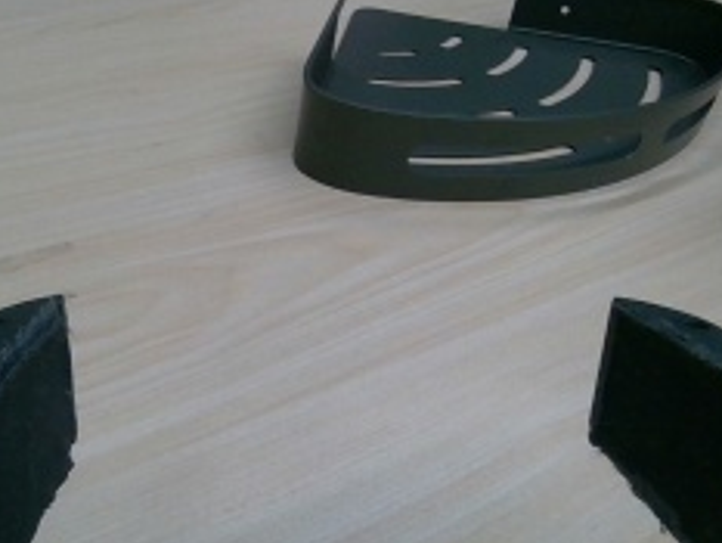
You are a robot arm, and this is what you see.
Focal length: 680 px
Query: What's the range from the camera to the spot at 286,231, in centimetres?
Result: 27.2 centimetres
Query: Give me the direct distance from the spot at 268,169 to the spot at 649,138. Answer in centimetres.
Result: 18.0 centimetres
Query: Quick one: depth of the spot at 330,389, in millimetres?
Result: 215 millimetres
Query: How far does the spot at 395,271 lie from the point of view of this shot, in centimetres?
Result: 26.4 centimetres
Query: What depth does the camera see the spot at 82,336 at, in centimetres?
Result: 21.5 centimetres
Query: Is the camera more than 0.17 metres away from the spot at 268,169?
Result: yes
